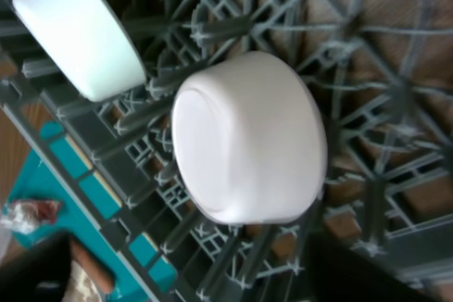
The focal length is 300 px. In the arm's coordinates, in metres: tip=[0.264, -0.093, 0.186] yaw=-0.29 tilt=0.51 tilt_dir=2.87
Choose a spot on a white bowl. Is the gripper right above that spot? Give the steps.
White bowl: at (250, 144)
Going straight down, the gripper lands at: (269, 137)
Error right in the image ≈ -0.008 m
Error up in the image ≈ -0.004 m
Image right, in the arm's axes = (cos(yaw), sin(yaw)) = (cos(-0.29), sin(-0.29)) = (0.958, -0.286)
Image up, in the arm's axes = (-sin(yaw), cos(yaw)) = (0.286, 0.958)
Move = error right × image right + error up × image up = -0.008 × (0.958, -0.286) + (-0.004) × (0.286, 0.958) = (-0.009, -0.002) m
Target = tip + move = (0.264, -0.093) + (-0.009, -0.002) = (0.255, -0.095) m
Length of the move = √((-0.009)² + (-0.002)²) = 0.009 m
Lined up (within 0.02 m)? 0.009 < 0.02, so yes
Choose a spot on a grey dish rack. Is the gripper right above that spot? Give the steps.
Grey dish rack: at (235, 10)
Going straight down, the gripper lands at: (269, 137)
Error right in the image ≈ -0.059 m
Error up in the image ≈ 0.060 m
Image right, in the arm's axes = (cos(yaw), sin(yaw)) = (cos(-0.29), sin(-0.29)) = (0.958, -0.286)
Image up, in the arm's axes = (-sin(yaw), cos(yaw)) = (0.286, 0.958)
Move = error right × image right + error up × image up = -0.059 × (0.958, -0.286) + 0.060 × (0.286, 0.958) = (-0.039, 0.074) m
Target = tip + move = (0.264, -0.093) + (-0.039, 0.074) = (0.225, -0.019) m
Length of the move = √((-0.039)² + 0.074²) = 0.084 m
Lined up (within 0.02 m)? 0.084 ≥ 0.02, so no
